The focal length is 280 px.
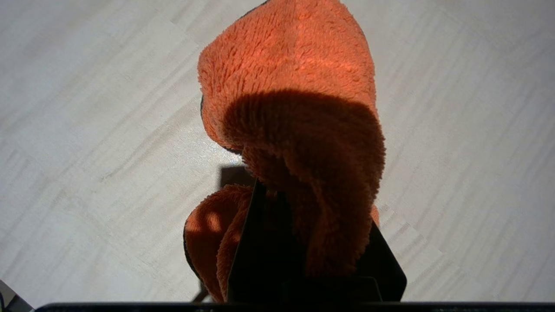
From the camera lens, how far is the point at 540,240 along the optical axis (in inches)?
7.43

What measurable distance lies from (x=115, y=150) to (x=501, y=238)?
0.269 metres

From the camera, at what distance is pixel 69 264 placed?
7.36 inches

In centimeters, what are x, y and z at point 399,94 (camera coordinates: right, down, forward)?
(8.3, -4.4, 19.4)

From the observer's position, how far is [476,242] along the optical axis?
0.619 feet

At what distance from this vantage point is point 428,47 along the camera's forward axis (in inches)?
7.70

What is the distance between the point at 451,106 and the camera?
19.3cm

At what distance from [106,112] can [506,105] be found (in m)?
0.277

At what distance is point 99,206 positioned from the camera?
0.189 meters

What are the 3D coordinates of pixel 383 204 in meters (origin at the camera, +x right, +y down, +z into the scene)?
(0.070, 0.032, 0.190)

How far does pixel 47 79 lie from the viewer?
0.638 ft

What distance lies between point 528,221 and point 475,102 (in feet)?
0.288

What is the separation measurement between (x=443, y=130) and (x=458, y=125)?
0.036 ft

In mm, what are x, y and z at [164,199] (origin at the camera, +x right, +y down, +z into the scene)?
(-77, 28, 189)

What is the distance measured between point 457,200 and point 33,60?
12.14 inches

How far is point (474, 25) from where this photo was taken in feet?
0.645

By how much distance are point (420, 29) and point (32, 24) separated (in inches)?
10.73

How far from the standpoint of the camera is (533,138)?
0.192 m
